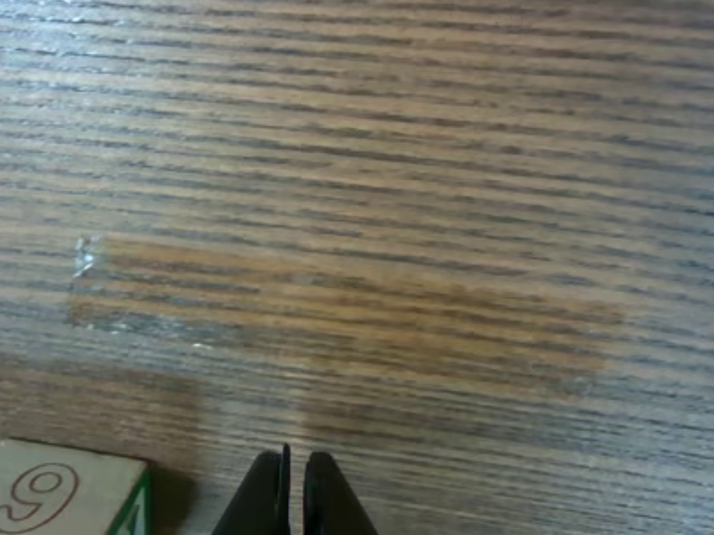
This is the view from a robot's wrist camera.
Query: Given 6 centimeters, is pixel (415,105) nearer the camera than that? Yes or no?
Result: No
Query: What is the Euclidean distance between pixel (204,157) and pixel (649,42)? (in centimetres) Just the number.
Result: 6.5
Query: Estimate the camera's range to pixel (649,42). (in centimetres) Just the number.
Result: 8.4
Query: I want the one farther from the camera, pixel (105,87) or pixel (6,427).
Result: pixel (6,427)
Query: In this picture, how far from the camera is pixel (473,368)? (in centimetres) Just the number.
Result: 10.0
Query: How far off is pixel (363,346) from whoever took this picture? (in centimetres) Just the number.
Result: 9.9
